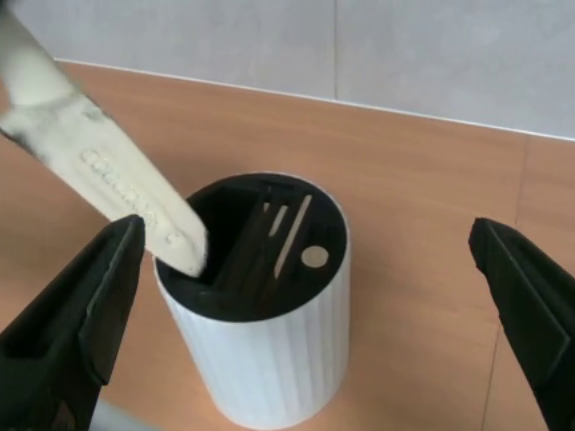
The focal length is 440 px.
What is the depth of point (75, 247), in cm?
63.3
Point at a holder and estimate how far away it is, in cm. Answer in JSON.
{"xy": [259, 327], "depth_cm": 29.6}
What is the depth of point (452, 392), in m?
0.432
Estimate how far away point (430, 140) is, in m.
0.684
